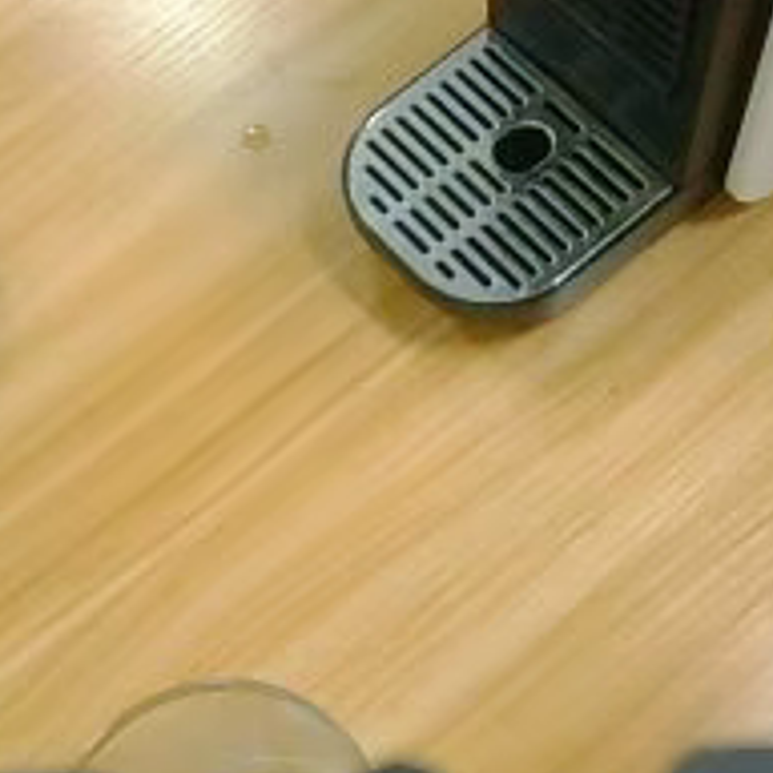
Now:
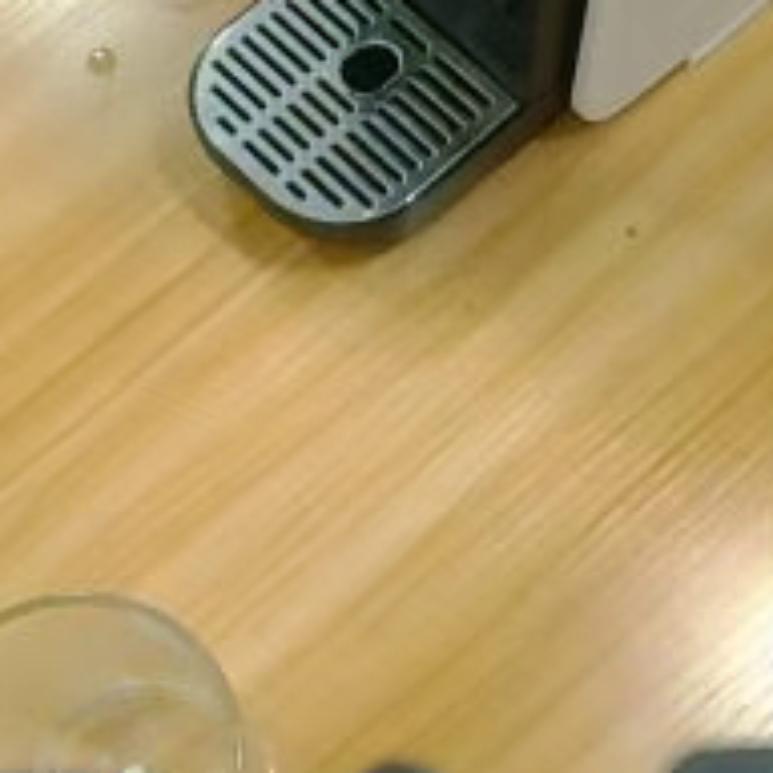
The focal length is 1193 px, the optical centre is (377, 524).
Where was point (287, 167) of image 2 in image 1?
[437, 245]
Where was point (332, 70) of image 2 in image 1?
[484, 150]
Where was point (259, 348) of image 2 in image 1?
[401, 424]
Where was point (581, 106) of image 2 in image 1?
[735, 189]
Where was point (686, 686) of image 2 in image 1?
out of view
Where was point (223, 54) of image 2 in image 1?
[377, 133]
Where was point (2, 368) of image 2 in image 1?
[149, 435]
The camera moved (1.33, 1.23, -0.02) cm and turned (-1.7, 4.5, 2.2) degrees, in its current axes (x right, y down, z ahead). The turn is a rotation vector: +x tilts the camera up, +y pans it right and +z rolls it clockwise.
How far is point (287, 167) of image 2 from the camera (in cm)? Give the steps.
Same point in image 1: (437, 245)
Lens distortion: small
With the camera's turn undone = (437, 245) rotated by (1.7, -4.5, -2.2) degrees = (332, 207)
Parallax in x = 332 − 287 = 45 px
Pixels from centre = 332 − 377 = -45 px
Depth = (focal length × move right − pixels from centre × move ahead) ÷ parallax = (1193 × 1.33 − (-45) × (-0.02)) ÷ 45 = (1586.69 − 0.9) ÷ 45 = 1585.79 ÷ 45 = 35.2 cm
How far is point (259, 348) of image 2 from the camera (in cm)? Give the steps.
Same point in image 1: (401, 424)
Lens distortion: small
With the camera's turn undone = (401, 424) rotated by (1.7, -4.5, -2.2) degrees = (303, 389)
Parallax in x = 303 − 259 = 44 px
Pixels from centre = 303 − 377 = -74 px
Depth = (focal length × move right − pixels from centre × move ahead) ÷ parallax = (1193 × 1.33 − (-74) × (-0.02)) ÷ 44 = (1586.69 − 1.48) ÷ 44 = 1585.21 ÷ 44 = 36.0 cm
